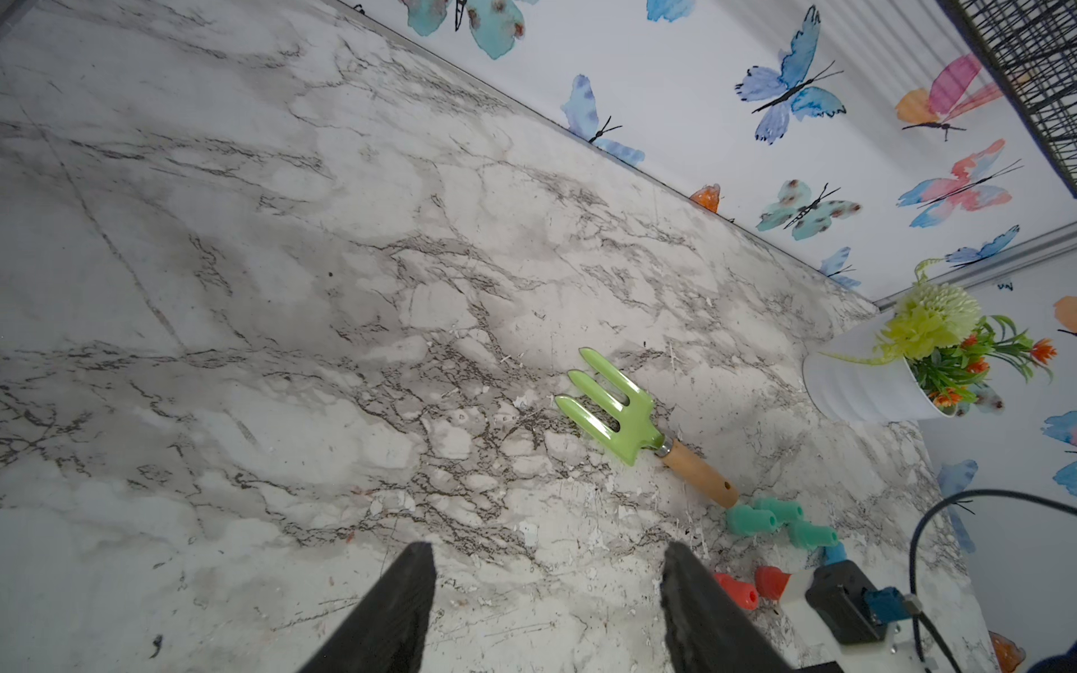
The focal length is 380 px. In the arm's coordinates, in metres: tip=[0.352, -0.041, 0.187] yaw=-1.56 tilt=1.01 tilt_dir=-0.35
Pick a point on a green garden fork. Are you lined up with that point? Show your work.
Green garden fork: pixel (637, 436)
Where the gripper would land if it went straight down: (407, 544)
Gap right in the picture ≈ 0.187 m
Gap up in the picture ≈ 0.080 m
Picture right, in the arm's axes = (cos(yaw), sin(yaw)) = (cos(-1.56), sin(-1.56)) = (0.011, -1.000)
Picture up, in the arm's axes = (-sin(yaw), cos(yaw)) = (1.000, 0.011)
Move = gap right * picture right + gap up * picture up = 0.187 * (0.011, -1.000) + 0.080 * (1.000, 0.011) = (0.082, -0.186) m
New position = tip + move = (0.352, -0.041) + (0.082, -0.186) = (0.434, -0.227) m
Length of the move = sqrt(0.082^2 + (-0.186)^2) = 0.203 m
Lined up (within 0.02 m)? 0.203 >= 0.02, so no
